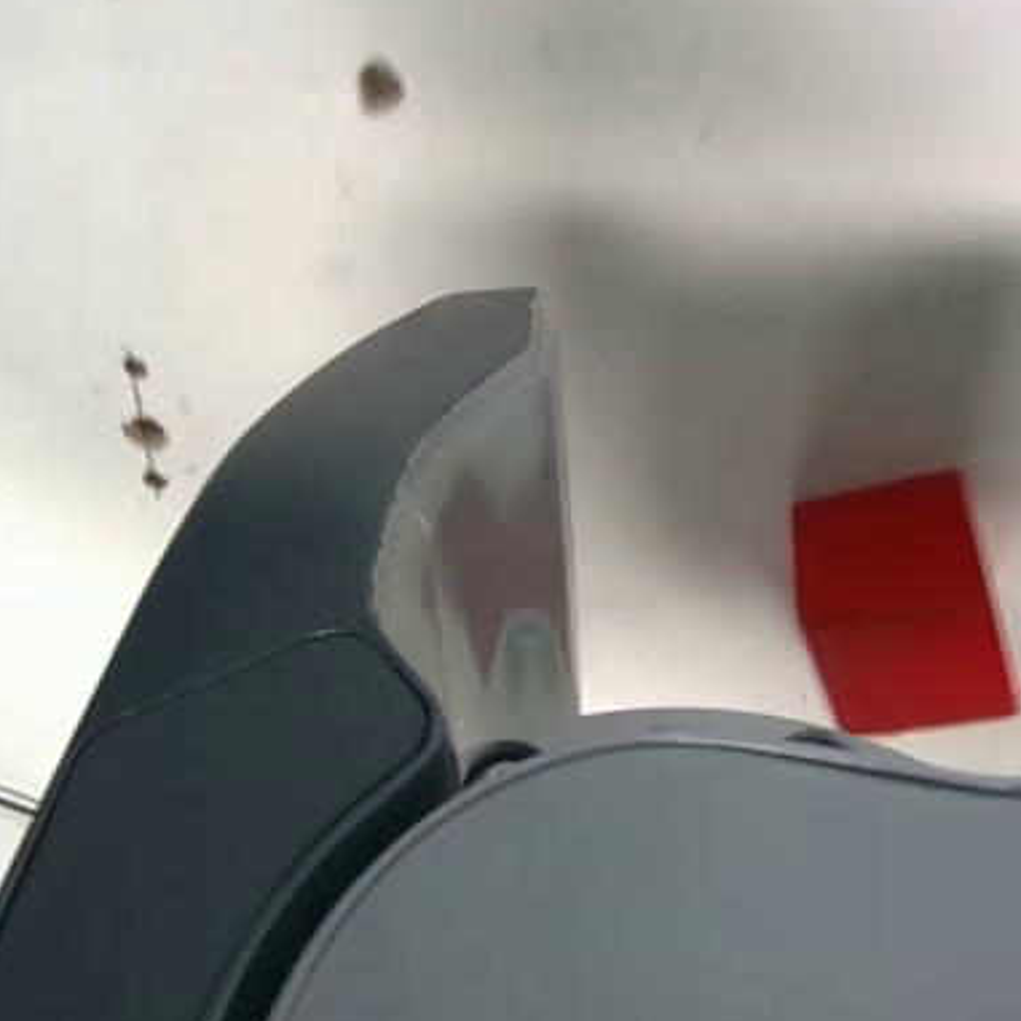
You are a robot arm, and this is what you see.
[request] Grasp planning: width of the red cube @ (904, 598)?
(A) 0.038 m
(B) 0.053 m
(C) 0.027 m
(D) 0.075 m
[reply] A
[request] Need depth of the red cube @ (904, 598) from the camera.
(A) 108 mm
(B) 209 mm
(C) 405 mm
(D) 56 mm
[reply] B
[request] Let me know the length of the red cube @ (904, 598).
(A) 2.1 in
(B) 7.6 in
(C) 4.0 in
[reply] A
